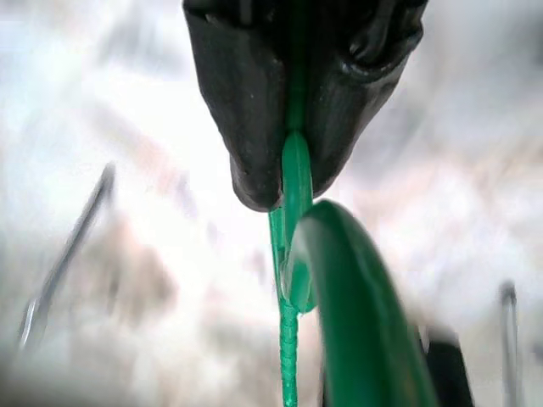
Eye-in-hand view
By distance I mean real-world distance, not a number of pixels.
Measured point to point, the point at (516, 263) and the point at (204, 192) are 83.2 cm apart.
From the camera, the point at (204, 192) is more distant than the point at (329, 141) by 86.2 cm.
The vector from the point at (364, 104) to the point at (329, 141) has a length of 0.9 cm.
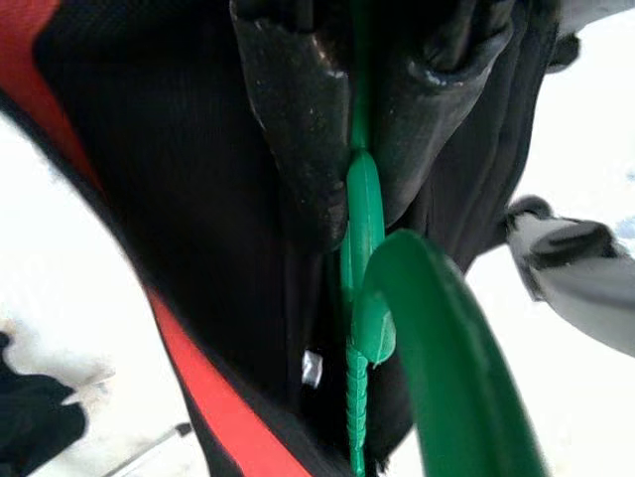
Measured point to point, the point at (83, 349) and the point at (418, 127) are 113.5 cm apart.
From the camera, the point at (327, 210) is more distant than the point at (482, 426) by 3.2 cm.
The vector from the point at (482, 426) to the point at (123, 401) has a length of 114.2 cm.
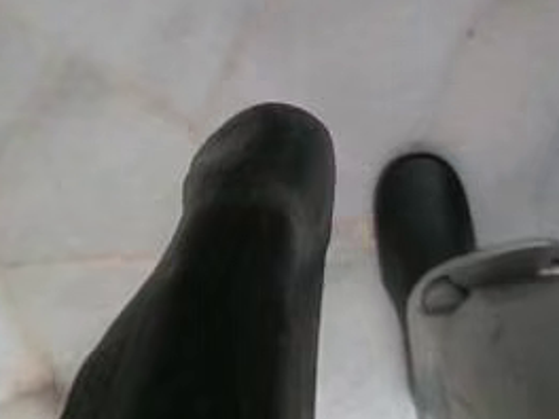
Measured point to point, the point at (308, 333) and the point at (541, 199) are 56.0 cm apart.
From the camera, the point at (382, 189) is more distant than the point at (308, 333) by 52.4 cm.
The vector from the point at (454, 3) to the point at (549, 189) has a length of 15.3 cm.
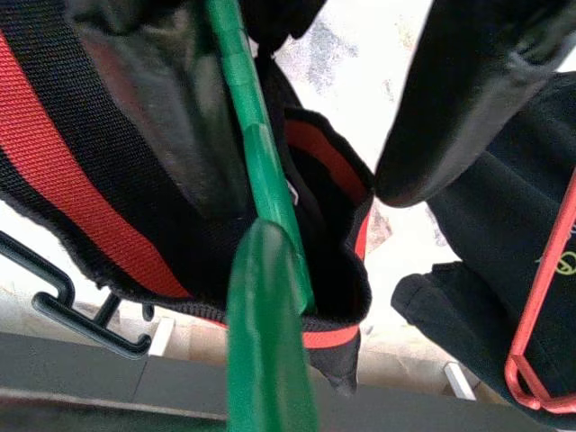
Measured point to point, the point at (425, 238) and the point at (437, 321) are 66.8 cm apart.
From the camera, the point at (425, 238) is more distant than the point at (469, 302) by 63.6 cm.
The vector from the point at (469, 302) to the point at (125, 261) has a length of 34.7 cm.
